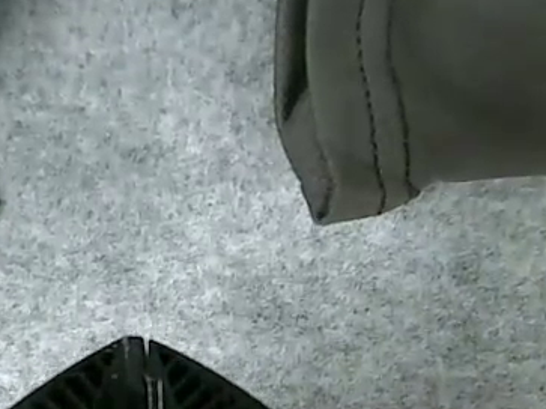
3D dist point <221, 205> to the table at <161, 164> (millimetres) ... 18
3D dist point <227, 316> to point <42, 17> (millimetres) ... 88
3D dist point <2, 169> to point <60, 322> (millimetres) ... 46
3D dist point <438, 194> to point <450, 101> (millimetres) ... 28
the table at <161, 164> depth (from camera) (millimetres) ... 155
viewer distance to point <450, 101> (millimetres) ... 148
